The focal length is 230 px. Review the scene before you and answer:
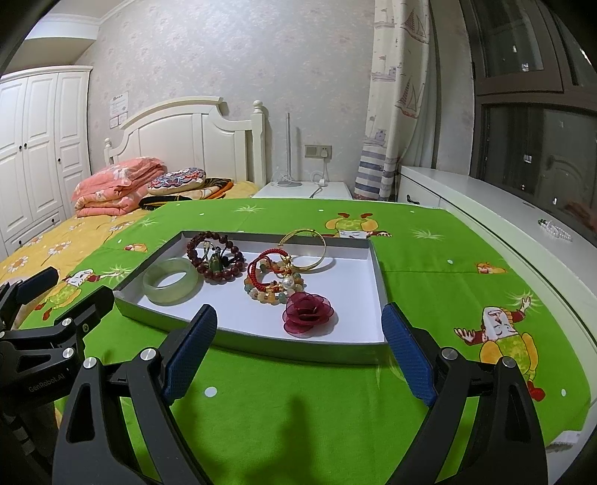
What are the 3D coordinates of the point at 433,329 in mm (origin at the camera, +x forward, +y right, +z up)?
(193, 134, -84)

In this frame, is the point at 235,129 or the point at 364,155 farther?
the point at 235,129

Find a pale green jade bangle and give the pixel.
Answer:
[170, 280]

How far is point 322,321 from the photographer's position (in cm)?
20.0

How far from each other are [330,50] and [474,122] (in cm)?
98.9

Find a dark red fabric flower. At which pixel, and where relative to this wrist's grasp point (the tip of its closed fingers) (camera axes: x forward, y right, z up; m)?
[307, 314], offset (0.070, 0.006, -0.025)

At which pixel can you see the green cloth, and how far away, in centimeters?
(428,283), 26.1 centimeters

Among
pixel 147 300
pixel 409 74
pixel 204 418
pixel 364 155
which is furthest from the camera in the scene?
pixel 364 155

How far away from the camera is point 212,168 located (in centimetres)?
148.1

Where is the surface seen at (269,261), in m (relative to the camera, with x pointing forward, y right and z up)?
(0.283, -0.038, -0.019)

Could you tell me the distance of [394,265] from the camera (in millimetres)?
301

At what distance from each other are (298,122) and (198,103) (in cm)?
71.9

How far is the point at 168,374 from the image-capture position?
60 millimetres

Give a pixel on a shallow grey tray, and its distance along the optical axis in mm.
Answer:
(258, 344), 170 mm

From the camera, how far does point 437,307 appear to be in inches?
8.63

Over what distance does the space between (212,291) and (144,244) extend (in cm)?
23.2

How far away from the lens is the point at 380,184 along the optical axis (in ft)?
3.58

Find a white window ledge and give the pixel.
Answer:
(503, 208)

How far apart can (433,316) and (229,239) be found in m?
0.29

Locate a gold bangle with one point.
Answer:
[304, 247]

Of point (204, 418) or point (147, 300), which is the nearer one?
point (204, 418)

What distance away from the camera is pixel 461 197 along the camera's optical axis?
456 millimetres

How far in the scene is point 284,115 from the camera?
1.31m
